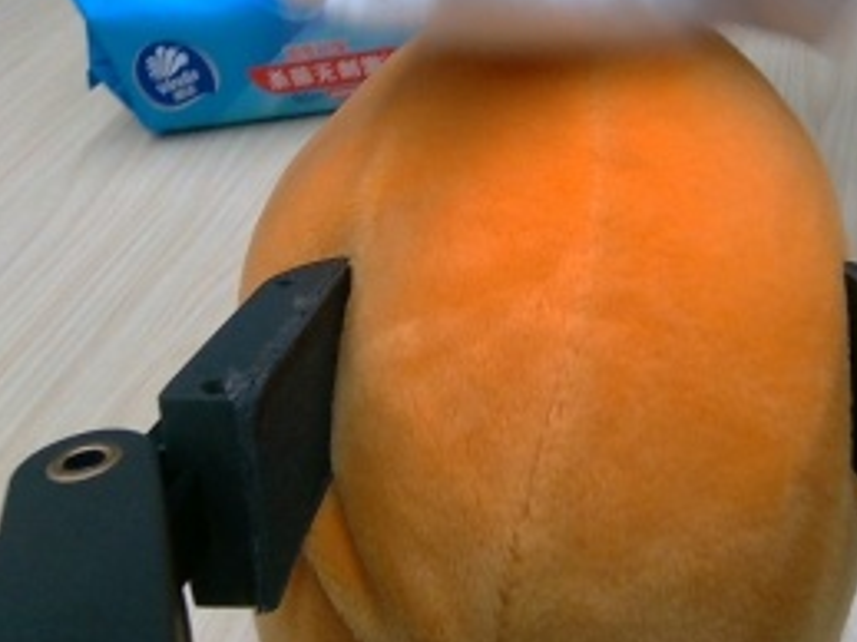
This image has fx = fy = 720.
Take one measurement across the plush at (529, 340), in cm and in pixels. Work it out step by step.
Real size ≈ 5.8 cm
Opposite edges: (342, 340), (845, 340)
Apparent size = 845 − 342 = 503 px
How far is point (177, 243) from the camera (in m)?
0.266
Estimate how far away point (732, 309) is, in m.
0.075
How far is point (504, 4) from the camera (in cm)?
9.4
